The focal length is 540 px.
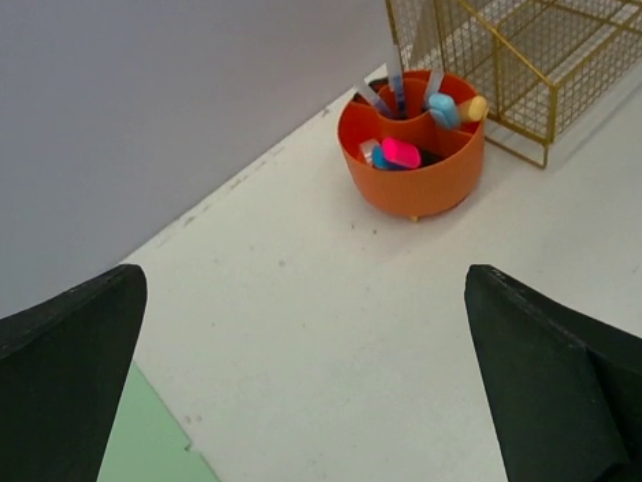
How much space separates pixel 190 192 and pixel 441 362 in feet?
1.218

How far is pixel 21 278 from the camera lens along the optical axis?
1.966 ft

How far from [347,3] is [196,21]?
203 mm

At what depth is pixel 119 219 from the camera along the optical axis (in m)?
0.633

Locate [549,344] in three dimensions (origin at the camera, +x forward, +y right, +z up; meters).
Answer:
(0.096, 0.041, -0.018)

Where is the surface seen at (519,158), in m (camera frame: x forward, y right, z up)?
(0.591, 0.222, 0.093)

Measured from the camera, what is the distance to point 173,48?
55.2 cm

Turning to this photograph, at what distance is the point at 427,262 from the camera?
0.549m

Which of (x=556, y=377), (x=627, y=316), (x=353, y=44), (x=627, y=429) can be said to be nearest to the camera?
(x=627, y=429)

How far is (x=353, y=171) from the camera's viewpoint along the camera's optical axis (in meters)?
0.551

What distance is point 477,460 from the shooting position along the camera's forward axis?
43.3 centimetres

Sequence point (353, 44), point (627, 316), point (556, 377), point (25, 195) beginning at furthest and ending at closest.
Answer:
point (353, 44), point (25, 195), point (627, 316), point (556, 377)

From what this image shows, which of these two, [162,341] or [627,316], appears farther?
[162,341]

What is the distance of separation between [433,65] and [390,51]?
99 millimetres

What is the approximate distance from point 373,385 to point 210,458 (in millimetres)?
162

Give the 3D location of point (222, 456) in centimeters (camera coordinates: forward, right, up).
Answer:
(49.1, -8.9, -19.4)

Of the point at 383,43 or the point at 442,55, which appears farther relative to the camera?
the point at 383,43

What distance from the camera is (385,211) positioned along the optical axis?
0.572 m

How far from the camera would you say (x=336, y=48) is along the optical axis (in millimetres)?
681

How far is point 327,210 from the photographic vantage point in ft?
2.043

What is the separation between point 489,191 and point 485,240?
6.4 cm

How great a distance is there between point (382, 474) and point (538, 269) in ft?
0.777

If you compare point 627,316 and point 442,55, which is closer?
point 627,316
